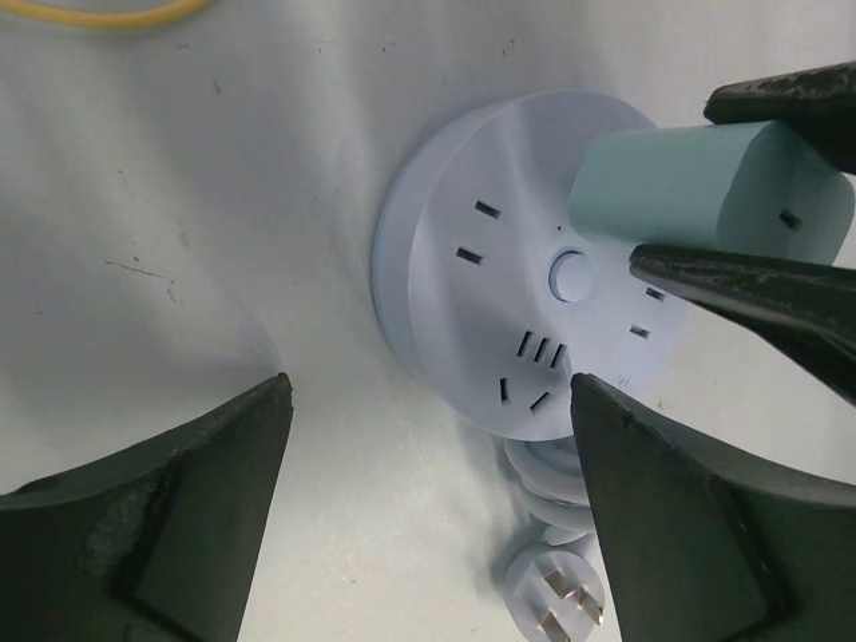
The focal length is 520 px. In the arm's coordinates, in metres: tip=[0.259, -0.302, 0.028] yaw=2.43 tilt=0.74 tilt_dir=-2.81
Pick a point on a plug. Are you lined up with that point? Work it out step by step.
Plug: pixel (546, 593)
Going straight down, the gripper lands at: (426, 387)
Gap right in the image ≈ 0.047 m
Gap up in the image ≈ -0.090 m
Image right, in the arm's axes = (cos(yaw), sin(yaw)) = (cos(2.43), sin(2.43)) = (-0.757, 0.653)
Image up, in the arm's axes = (-sin(yaw), cos(yaw)) = (-0.653, -0.757)
Move = gap right · image right + gap up · image up = 0.047 · (-0.757, 0.653) + (-0.090) · (-0.653, -0.757) = (0.023, 0.099) m
Target = tip + move = (0.259, -0.302) + (0.023, 0.099) = (0.282, -0.203) m
Distance to move = √(0.023² + 0.099²) = 0.102 m
Lined up (within 0.02 m)? 0.102 ≥ 0.02, so no
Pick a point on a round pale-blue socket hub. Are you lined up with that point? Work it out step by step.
Round pale-blue socket hub: pixel (522, 296)
Going straight down, the gripper lands at: (426, 387)
Gap right in the image ≈ 0.025 m
Gap up in the image ≈ 0.026 m
Image right, in the arm's axes = (cos(yaw), sin(yaw)) = (cos(2.43), sin(2.43)) = (-0.757, 0.653)
Image up, in the arm's axes = (-sin(yaw), cos(yaw)) = (-0.653, -0.757)
Move = gap right · image right + gap up · image up = 0.025 · (-0.757, 0.653) + 0.026 · (-0.653, -0.757) = (-0.036, -0.003) m
Target = tip + move = (0.259, -0.302) + (-0.036, -0.003) = (0.223, -0.305) m
Distance to move = √((-0.036)² + (-0.003)²) = 0.036 m
Lined up (within 0.02 m)? 0.036 ≥ 0.02, so no
